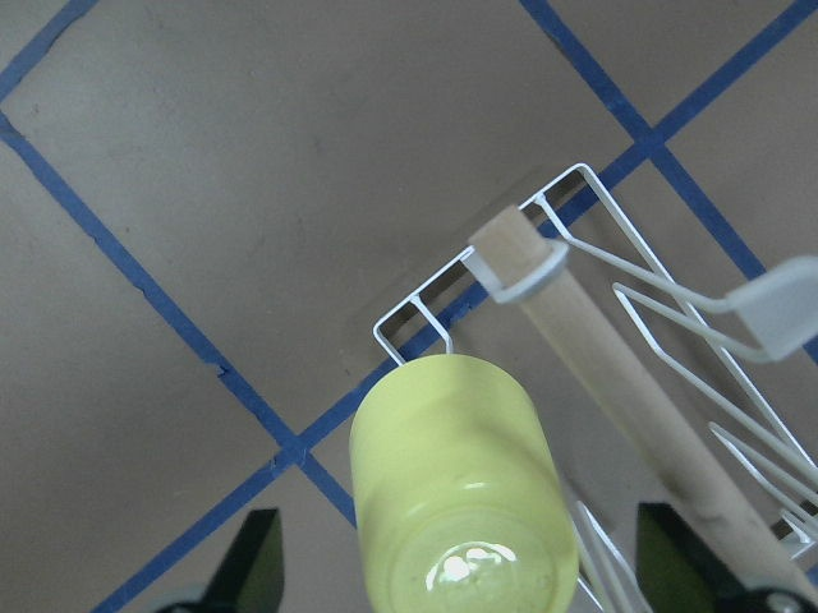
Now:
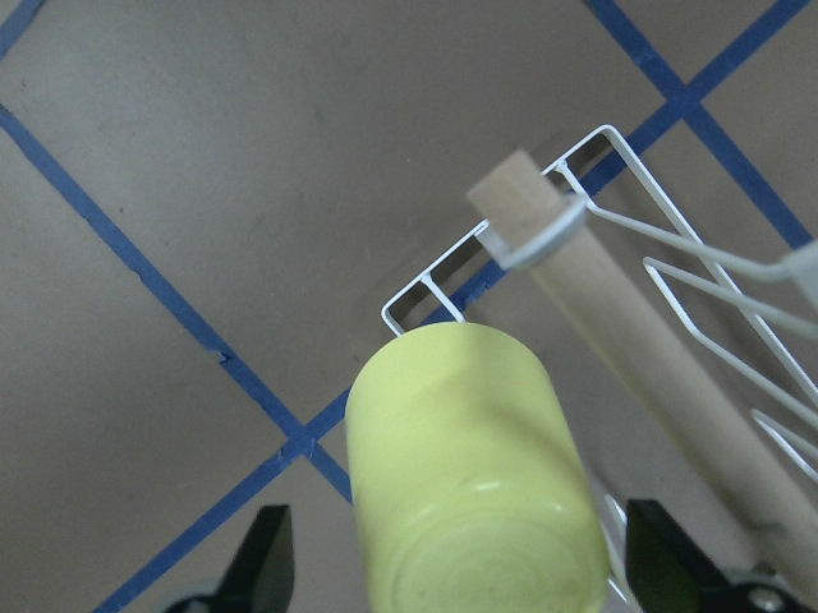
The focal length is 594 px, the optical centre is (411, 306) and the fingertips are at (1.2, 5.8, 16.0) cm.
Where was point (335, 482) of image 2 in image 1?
[325, 489]
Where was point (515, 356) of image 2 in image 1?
[498, 376]
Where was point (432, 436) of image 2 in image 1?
[427, 446]
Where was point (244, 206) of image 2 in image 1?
[246, 229]
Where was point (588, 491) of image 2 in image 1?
[561, 495]
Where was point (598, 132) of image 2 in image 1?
[574, 169]
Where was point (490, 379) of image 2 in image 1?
[478, 400]
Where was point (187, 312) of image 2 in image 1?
[188, 327]
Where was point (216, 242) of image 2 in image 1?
[218, 261]
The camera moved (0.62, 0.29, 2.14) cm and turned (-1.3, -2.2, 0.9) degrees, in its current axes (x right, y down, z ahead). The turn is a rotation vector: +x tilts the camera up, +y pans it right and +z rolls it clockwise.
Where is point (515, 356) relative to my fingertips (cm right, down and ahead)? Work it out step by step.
Match in image 1: (498, 376)
Lens distortion: small
With the camera's turn undone = (498, 376) rotated by (1.3, 2.2, -0.9) degrees = (522, 361)
Parallax in x = 522 - 515 = 7 px, too small to triangulate
Depth by eye: about 19.9 cm
Right of the camera = (x - centre x) * depth / focal length = (515 - 411) * 19.9 / 594 = 3.5 cm
Down from the camera = (y - centre y) * depth / focal length = (356 - 306) * 19.9 / 594 = 1.7 cm
From the fingertips = (right, down, depth) - fingertips = (3.5, 1.7, 19.9) - (1.2, 5.8, 16.0) = (2.3, -4.1, 3.9) cm
Between the fingers? no
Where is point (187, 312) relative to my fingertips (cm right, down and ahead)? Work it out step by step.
Match in image 1: (188, 327)
Lens distortion: small
With the camera's turn undone = (188, 327) rotated by (1.3, 2.2, -0.9) degrees = (214, 317)
Parallax in x = 214 - 187 = 27 px
Pixels from centre = 214 - 411 = -197 px
Depth = (focal length * move right - pixels from centre * move ahead) / parallax = (594 * 0.62 - (-197) * 2.14) / 27 = (368.28 - (-421.58)) / 27 = 789.86 / 27 = 29.3 cm
Right of the camera = (x - centre x) * depth / focal length = (187 - 411) * 29.3 / 594 = -11.0 cm
Down from the camera = (y - centre y) * depth / focal length = (312 - 306) * 29.3 / 594 = 0.3 cm
From the fingertips = (right, down, depth) - fingertips = (-11.0, 0.3, 29.3) - (1.2, 5.8, 16.0) = (-12.2, -5.5, 13.3) cm
Between the fingers? no
